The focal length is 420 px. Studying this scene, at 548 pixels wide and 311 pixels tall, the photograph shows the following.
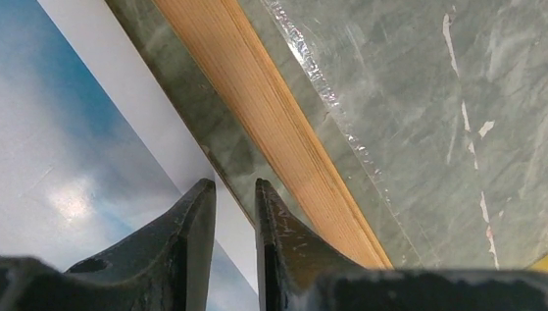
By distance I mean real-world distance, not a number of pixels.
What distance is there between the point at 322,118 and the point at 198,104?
48 millimetres

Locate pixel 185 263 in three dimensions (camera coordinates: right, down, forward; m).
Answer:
(-0.018, 0.022, 0.087)

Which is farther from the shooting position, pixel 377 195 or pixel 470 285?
pixel 377 195

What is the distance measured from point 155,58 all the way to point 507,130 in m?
0.16

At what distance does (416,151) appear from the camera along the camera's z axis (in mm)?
186

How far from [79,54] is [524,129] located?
0.20m

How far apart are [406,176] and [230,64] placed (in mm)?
99

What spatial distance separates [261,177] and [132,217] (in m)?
0.05

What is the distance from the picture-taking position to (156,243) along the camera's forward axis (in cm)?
8.7

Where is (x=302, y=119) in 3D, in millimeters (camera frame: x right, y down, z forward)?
(10, -13, 155)

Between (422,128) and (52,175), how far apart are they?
0.466 ft

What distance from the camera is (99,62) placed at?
4.64 inches

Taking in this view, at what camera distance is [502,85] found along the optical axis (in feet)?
0.61

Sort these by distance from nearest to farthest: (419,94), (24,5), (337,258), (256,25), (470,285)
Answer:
(470,285), (337,258), (24,5), (256,25), (419,94)

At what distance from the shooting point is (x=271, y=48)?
138 millimetres

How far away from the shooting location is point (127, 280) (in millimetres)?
62

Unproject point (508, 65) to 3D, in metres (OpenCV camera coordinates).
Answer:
(0.098, -0.038, 0.180)

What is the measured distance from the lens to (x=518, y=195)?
22.8cm

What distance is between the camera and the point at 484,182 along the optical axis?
0.21 metres

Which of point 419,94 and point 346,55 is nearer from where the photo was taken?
point 346,55

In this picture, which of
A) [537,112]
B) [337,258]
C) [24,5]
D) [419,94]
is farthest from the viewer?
[537,112]

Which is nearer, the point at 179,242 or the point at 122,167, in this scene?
the point at 179,242

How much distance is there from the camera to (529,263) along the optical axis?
26.6 centimetres
